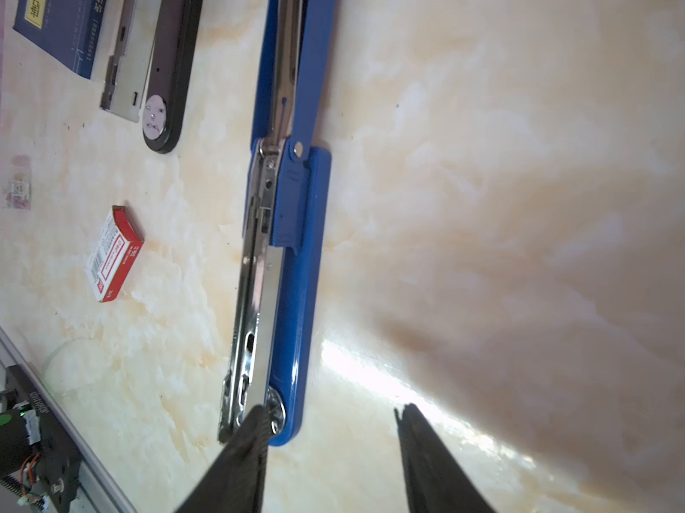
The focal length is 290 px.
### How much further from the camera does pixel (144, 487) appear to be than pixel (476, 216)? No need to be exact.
0.12 meters.

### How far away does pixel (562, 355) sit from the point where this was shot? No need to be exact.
0.10 meters.

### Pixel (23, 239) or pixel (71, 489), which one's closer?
Pixel (71, 489).

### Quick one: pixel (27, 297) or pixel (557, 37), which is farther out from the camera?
Pixel (27, 297).

